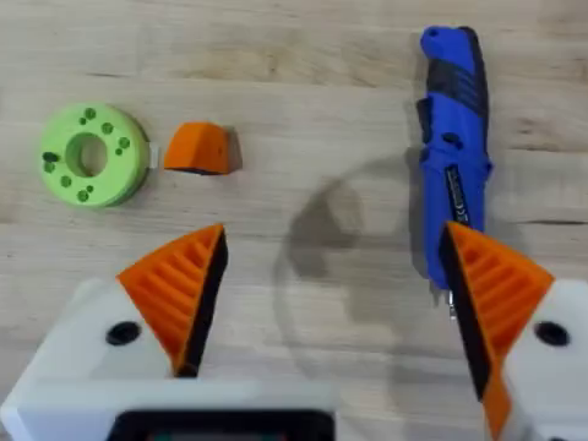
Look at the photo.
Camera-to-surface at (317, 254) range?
387mm

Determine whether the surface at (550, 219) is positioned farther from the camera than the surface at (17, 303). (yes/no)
No

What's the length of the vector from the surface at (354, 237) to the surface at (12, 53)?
344mm

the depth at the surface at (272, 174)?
389mm

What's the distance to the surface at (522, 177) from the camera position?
360mm

